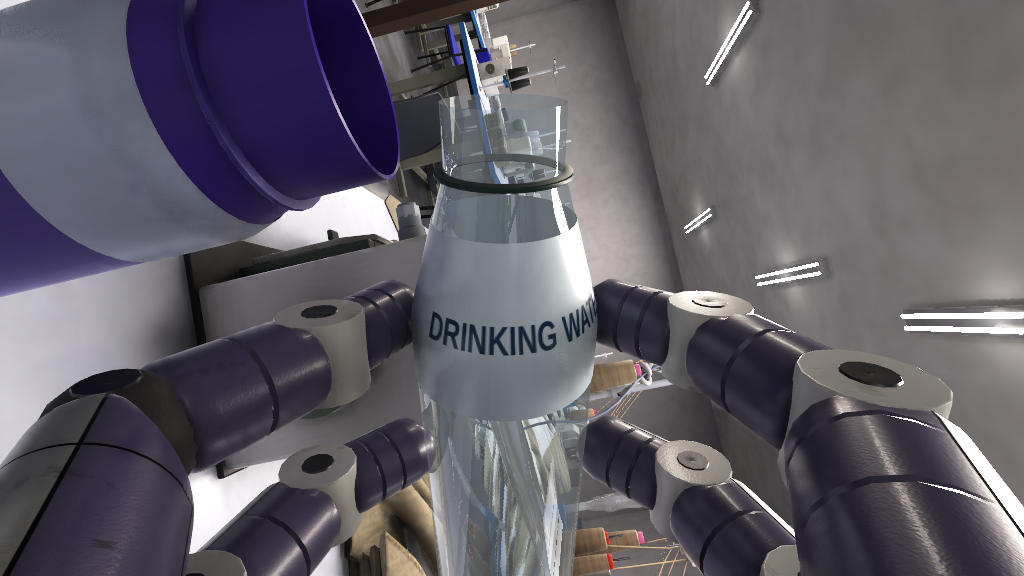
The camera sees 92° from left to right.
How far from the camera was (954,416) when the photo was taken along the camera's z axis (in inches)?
108.03

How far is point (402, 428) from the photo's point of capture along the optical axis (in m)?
0.196

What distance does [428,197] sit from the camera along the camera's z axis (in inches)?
184.59

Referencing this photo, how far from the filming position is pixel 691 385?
155 millimetres

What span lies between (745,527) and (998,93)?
290.9cm

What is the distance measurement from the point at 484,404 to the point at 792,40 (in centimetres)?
428.9

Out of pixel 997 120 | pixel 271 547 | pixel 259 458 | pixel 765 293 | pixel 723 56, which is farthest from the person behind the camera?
pixel 765 293

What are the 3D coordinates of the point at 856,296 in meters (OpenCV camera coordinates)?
(2.364, 0.058, 3.416)

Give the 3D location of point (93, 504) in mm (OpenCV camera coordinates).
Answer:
(-59, 31, 71)

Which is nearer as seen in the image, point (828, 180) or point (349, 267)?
point (349, 267)

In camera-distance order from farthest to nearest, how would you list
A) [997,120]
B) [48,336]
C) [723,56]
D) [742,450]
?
[742,450]
[723,56]
[997,120]
[48,336]

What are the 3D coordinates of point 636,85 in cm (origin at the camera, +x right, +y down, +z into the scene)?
(209.8, -341.3, 838.9)

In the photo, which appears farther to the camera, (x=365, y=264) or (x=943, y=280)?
(x=943, y=280)

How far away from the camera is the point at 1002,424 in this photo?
7.991 feet

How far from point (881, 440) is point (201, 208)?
0.159 m

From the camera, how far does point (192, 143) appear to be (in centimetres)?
12.1

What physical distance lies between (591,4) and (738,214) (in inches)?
216.44

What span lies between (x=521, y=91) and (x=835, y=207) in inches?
249.45

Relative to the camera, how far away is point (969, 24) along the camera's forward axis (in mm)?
2152

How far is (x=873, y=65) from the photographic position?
2.778 metres

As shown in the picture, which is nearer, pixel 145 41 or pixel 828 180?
pixel 145 41

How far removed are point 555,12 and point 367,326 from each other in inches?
388.01

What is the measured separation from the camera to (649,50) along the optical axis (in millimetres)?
7153
